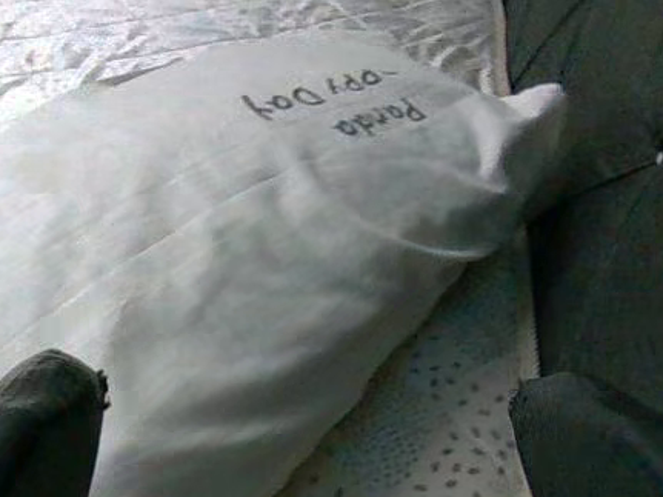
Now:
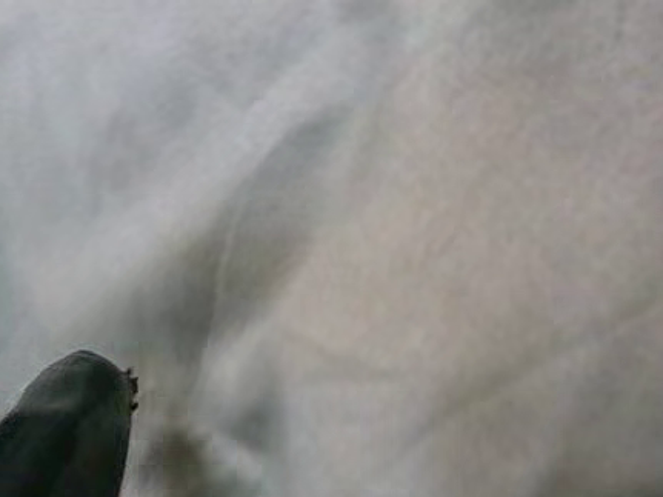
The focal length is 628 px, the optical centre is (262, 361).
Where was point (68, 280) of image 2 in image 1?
out of view
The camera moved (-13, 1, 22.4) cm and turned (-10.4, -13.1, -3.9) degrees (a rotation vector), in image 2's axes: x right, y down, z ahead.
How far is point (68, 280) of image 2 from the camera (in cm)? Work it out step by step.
Match in image 1: out of view, so can't triangulate
Estimated depth ≈ 11.1 cm
